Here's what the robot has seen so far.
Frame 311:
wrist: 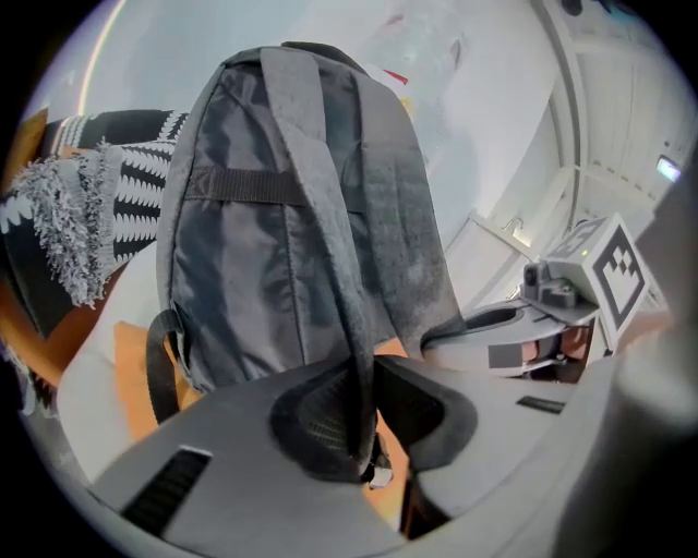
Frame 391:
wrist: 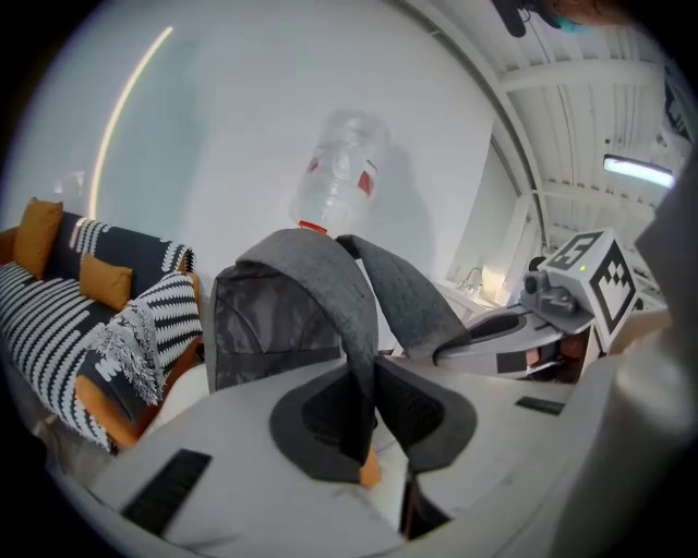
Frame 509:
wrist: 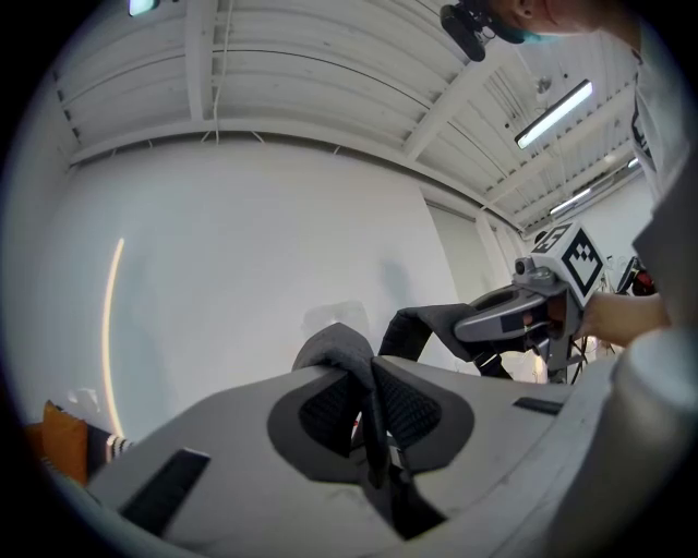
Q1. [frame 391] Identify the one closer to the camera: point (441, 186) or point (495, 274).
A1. The nearer one is point (441, 186).

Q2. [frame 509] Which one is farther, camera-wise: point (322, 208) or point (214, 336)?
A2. Point (322, 208) is further away.

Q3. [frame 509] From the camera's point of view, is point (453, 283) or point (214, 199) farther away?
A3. Point (453, 283) lies farther out.

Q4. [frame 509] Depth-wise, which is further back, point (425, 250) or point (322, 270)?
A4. Point (425, 250) is deeper.

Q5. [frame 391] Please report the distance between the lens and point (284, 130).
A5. 524 mm or so.

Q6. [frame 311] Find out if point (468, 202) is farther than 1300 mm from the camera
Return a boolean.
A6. False

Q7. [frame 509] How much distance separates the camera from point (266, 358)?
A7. I'd say 633 mm.

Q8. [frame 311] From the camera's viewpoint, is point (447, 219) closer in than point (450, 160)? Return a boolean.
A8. False

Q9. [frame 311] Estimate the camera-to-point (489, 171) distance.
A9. Depth: 721 mm.

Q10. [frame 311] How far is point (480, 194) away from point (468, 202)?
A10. Just about 117 mm.

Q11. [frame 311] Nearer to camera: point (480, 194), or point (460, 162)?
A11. Point (460, 162) is closest.

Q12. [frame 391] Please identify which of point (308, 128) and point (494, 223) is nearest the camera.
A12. The closer one is point (308, 128).

